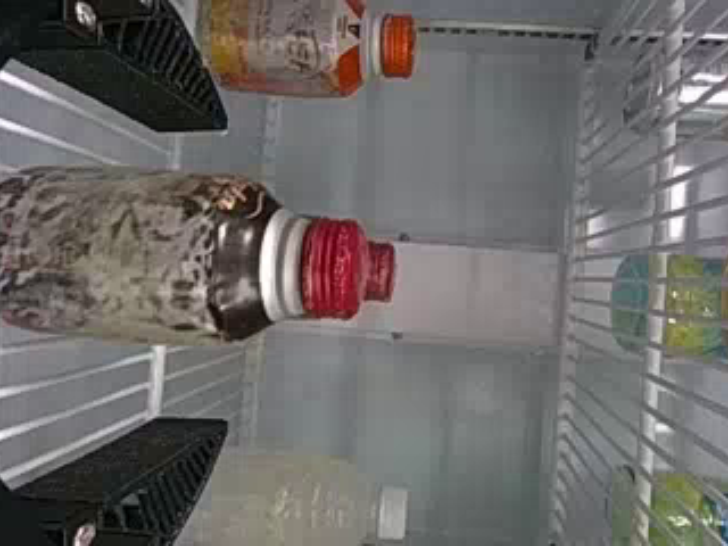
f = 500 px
[INFO] pixel 401,265 distance from lens: 45.5 centimeters.
[INFO] distant one of pixel 665,46, pixel 501,522: Pixel 501,522.
[INFO] range to pixel 367,21: 30.1 centimeters.
[INFO] range to pixel 287,53: 30.3 centimeters.
